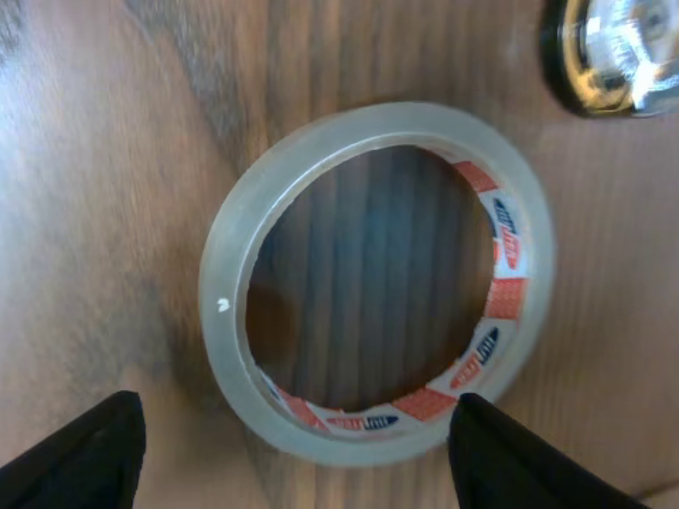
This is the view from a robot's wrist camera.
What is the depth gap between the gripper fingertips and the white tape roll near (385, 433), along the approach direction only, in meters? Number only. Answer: 0.020
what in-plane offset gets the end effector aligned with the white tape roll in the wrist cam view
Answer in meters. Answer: right: 0.026 / down: 0.026
